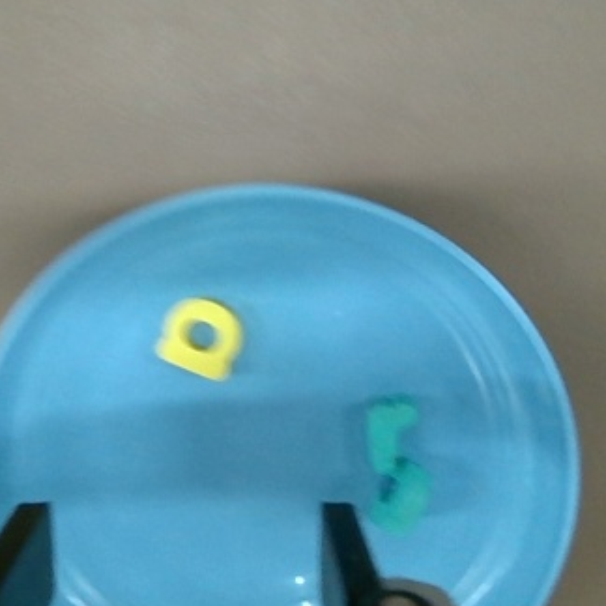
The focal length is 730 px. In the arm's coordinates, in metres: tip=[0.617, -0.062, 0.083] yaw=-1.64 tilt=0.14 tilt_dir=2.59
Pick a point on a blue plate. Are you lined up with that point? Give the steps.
Blue plate: pixel (184, 483)
Going straight down, the gripper lands at: (215, 391)
Gap right in the picture ~ -0.012 m
Gap up in the picture ~ -0.034 m
Picture right, in the arm's axes = (cos(yaw), sin(yaw)) = (cos(-1.64), sin(-1.64)) = (-0.069, -0.998)
Picture up, in the arm's axes = (-sin(yaw), cos(yaw)) = (0.998, -0.069)
Move = gap right * picture right + gap up * picture up = -0.012 * (-0.069, -0.998) + (-0.034) * (0.998, -0.069) = (-0.033, 0.014) m
New position = tip + move = (0.617, -0.062) + (-0.033, 0.014) = (0.584, -0.048) m
Distance to move = sqrt((-0.033)**2 + 0.014**2) = 0.036 m
Lined up (within 0.02 m)? 0.036 >= 0.02, so no
